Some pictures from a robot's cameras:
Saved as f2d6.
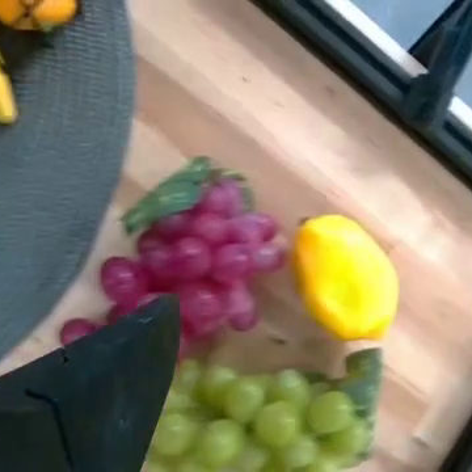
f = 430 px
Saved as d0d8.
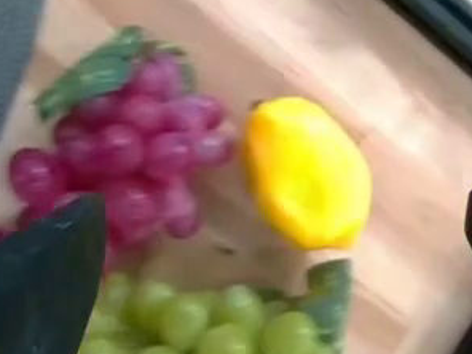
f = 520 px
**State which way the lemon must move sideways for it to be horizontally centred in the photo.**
Left

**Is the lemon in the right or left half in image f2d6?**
Right

